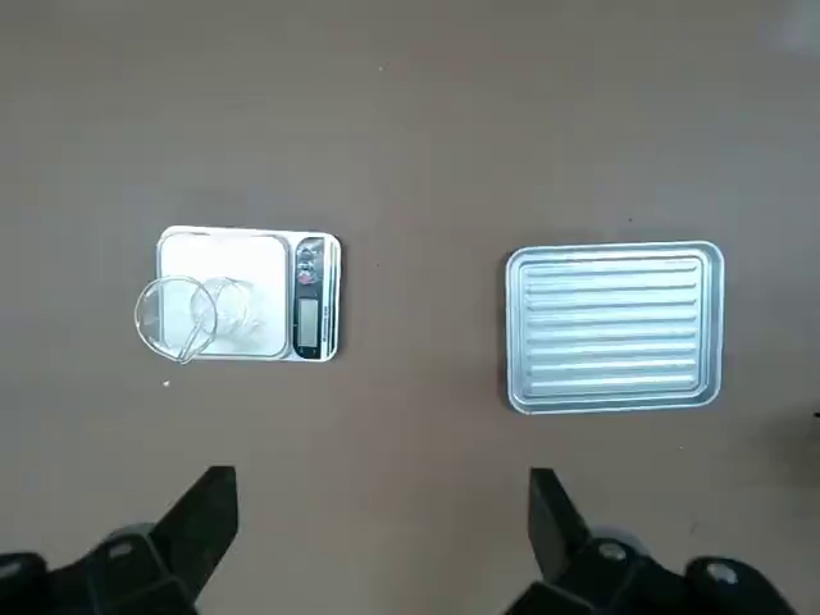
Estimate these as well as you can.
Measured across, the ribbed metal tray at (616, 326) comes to 25.9 centimetres.
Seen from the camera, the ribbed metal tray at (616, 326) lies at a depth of 59.4 centimetres.
